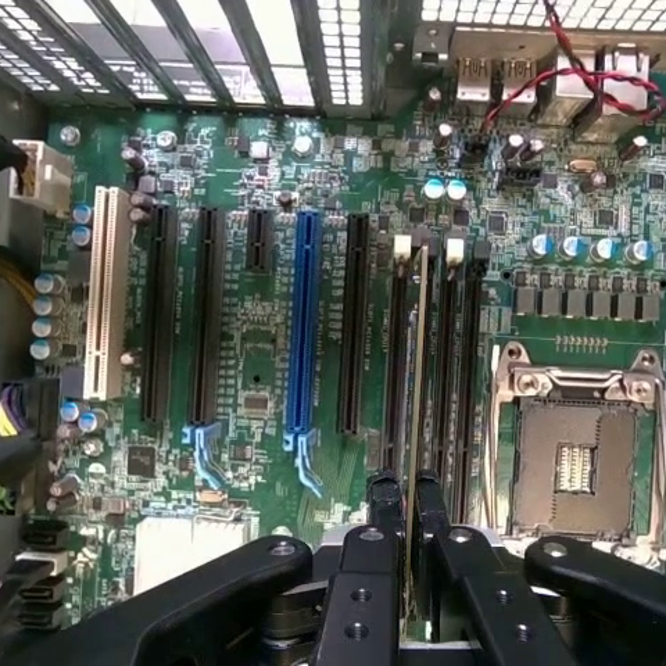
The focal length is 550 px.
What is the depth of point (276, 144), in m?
0.231
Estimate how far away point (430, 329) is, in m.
0.227
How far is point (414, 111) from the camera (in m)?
0.230
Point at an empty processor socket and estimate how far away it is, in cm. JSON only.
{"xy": [582, 465], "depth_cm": 22.6}
